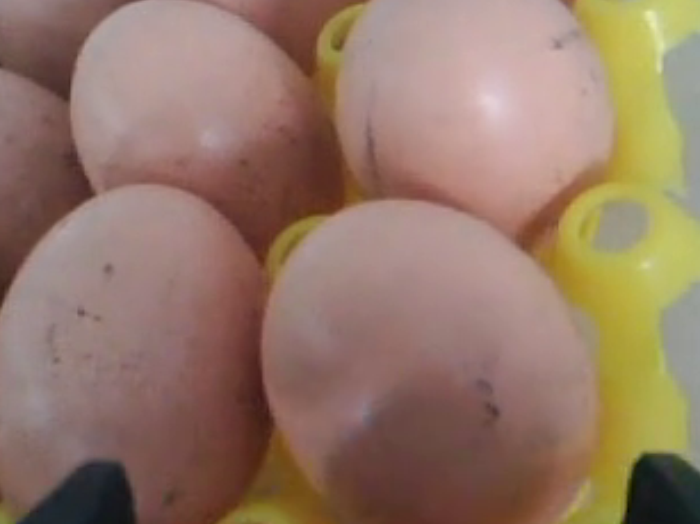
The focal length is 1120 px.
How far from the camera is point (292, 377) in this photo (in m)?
0.14

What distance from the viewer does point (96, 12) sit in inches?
8.83

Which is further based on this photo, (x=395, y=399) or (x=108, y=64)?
(x=108, y=64)

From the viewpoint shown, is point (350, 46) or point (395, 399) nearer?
point (395, 399)

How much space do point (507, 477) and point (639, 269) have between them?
37mm

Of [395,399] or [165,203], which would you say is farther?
[165,203]

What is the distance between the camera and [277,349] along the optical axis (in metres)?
0.14

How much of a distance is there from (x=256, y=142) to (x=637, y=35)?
0.207 ft

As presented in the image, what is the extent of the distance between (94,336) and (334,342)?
0.111ft

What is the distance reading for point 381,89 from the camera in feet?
0.53

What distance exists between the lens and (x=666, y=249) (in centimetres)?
15.5

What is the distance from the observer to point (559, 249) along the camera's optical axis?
0.16 m

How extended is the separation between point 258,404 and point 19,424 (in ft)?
0.10

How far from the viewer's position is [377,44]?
0.16 meters

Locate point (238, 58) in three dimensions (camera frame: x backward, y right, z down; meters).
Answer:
(-0.185, -0.018, -0.034)

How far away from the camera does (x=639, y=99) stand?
176 mm

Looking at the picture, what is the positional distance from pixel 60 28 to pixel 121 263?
0.283 feet

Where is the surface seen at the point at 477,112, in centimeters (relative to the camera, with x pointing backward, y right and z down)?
(-15.5, 1.8, -2.1)

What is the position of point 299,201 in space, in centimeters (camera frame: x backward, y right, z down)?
(-18.5, -0.8, -1.0)

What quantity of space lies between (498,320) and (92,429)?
5.5 cm

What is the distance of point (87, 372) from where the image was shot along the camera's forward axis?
0.15m
